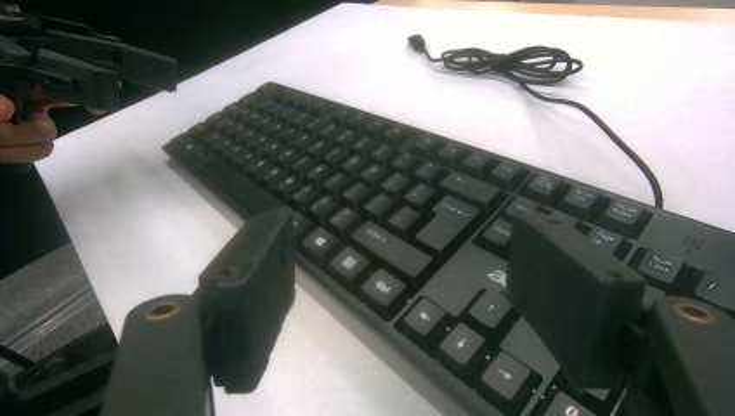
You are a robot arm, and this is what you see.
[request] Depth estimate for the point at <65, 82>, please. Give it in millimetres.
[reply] 220
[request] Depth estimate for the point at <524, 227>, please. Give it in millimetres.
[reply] 92
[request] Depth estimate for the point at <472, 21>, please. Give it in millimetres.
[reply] 453
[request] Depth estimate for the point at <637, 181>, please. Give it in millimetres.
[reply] 216
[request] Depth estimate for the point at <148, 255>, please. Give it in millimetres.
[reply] 256
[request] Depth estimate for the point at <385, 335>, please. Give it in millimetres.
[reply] 164
